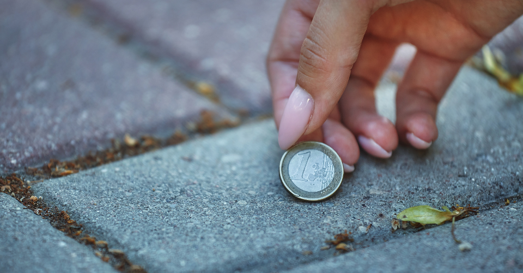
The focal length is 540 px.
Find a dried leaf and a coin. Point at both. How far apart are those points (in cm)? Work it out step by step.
Dried leaf: at (427, 214), depth ≈ 18.0 cm
Coin: at (311, 171), depth ≈ 19.7 cm
Offset in the image plane ≈ 3.9 cm
Depth offset = 19.7 - 18.0 = 1.7 cm
Straight-line distance = √(offset in the image plane² + depth offset²) = √(3.9² + 1.7²) = 4.3 cm
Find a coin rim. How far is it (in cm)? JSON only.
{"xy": [333, 179], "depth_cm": 19.4}
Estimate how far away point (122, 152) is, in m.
0.220
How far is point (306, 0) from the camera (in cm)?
21.4
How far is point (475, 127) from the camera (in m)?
0.232
